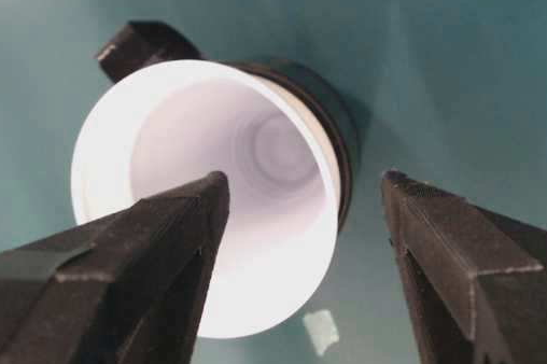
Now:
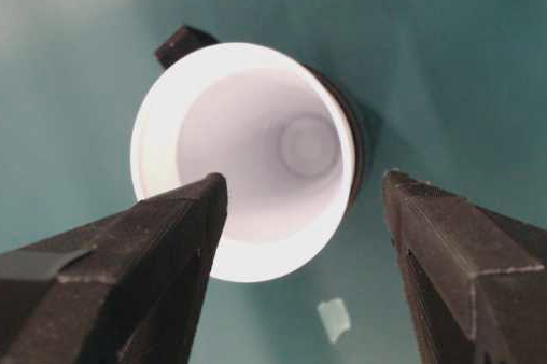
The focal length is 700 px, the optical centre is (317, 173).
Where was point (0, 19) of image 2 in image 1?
out of view
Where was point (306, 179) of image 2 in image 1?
[285, 185]
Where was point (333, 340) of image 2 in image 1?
[320, 353]
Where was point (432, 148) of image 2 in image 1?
[428, 144]
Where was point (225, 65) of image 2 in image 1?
[183, 79]
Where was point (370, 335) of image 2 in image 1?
[362, 347]
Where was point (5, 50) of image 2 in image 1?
out of view
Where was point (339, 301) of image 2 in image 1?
[326, 312]
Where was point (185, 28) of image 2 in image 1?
[132, 26]
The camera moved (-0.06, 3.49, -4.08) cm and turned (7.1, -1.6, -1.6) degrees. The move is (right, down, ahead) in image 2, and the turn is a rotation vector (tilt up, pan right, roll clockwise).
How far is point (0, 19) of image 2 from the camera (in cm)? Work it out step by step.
Same point in image 1: out of view, so can't triangulate
Estimated depth ≈ 33.6 cm
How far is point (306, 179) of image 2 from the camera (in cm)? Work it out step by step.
Same point in image 1: (285, 185)
Lens distortion: small
With the camera's turn undone = (285, 185) rotated by (-7.1, 1.6, 1.6) degrees = (303, 272)
Disparity in y = 272 - 179 = 93 px
Pixels from centre = 272 - 173 = 99 px
Depth = (focal length × move down - pixels from centre × move ahead) / disparity = (700 × 3.49 - 99 × (-4.08)) / 93 = (2443 - (-403.92)) / 93 = 2846.92 / 93 = 30.6 cm
